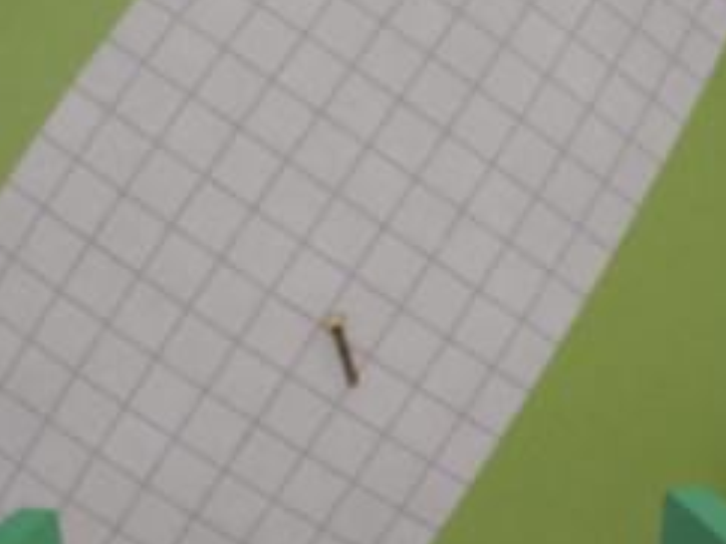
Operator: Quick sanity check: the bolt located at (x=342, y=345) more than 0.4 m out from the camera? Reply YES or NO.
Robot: NO
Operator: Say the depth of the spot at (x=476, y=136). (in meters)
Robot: 0.309 m
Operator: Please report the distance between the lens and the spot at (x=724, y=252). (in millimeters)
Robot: 328 mm
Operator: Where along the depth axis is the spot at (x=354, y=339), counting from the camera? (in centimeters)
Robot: 30.3 cm
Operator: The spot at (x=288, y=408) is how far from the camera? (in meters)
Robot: 0.300 m
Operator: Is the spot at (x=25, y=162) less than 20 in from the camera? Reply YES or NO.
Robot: YES
